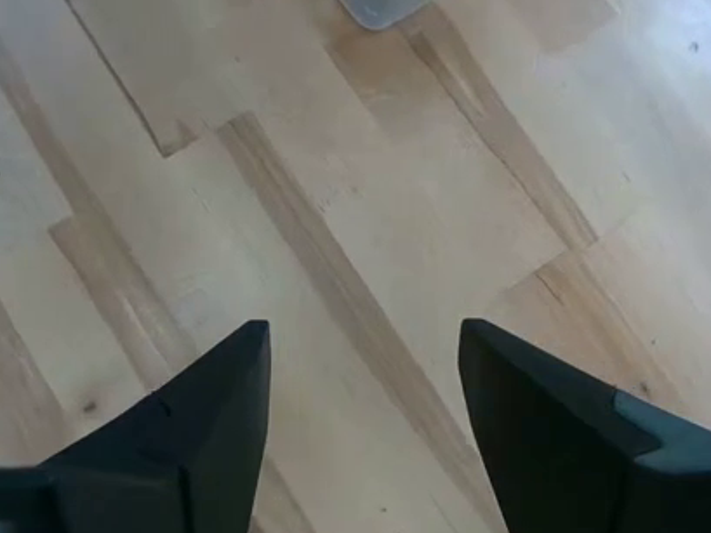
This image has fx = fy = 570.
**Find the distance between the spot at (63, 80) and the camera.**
About 0.243 m

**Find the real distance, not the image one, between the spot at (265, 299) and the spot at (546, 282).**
About 0.124 m

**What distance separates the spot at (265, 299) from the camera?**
About 0.240 m

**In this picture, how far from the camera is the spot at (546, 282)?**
About 0.254 m

